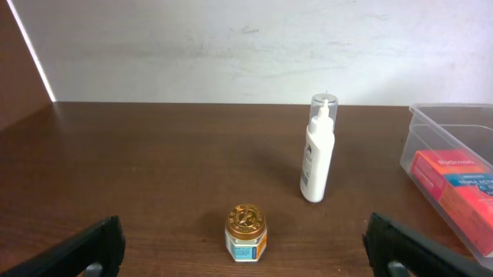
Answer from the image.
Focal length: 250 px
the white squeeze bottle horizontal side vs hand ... right
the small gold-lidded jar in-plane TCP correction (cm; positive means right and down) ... [-0.3, +11.8]
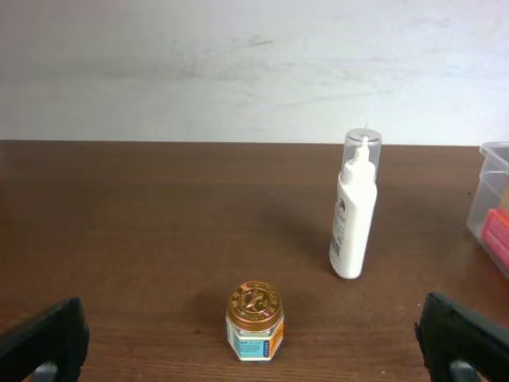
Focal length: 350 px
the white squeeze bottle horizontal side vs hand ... right
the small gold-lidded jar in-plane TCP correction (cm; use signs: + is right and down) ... [-0.3, +11.7]
